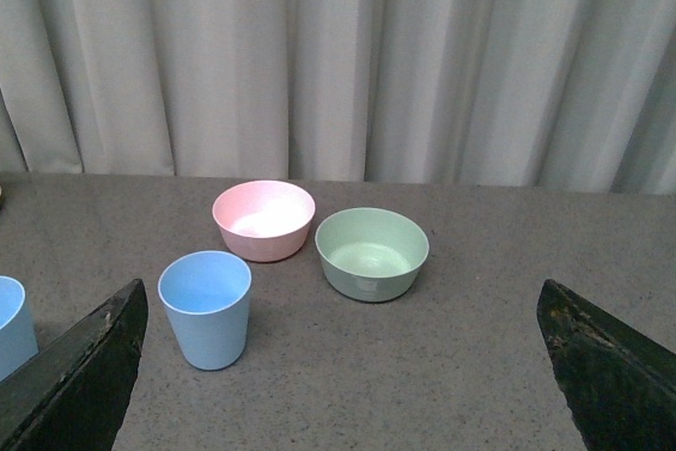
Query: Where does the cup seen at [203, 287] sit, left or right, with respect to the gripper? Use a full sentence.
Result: To reach the cup seen at [203, 287], the hand has to go left.
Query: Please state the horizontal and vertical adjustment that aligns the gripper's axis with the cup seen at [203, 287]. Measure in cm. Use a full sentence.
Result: Aligning the claw with the cup seen at [203, 287] in the gripper's own frame takes 9.3 cm to the left and 23.5 cm down.
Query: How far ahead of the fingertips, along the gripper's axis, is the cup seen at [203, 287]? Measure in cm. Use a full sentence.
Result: The gripper's remaining advance to be level with the cup seen at [203, 287] is 26.0 cm.
